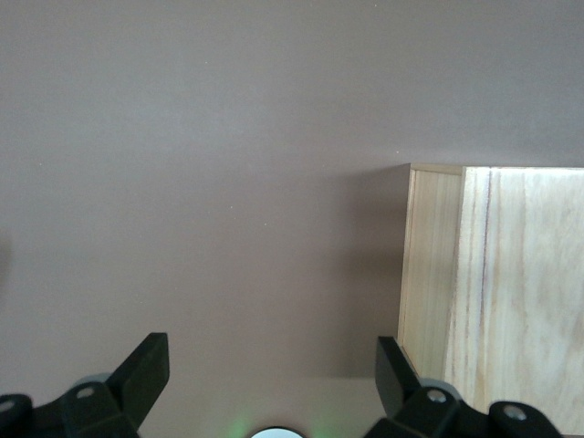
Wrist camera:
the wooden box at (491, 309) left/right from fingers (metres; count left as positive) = -0.248
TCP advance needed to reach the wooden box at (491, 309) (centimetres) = 25.6
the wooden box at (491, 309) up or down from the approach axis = down
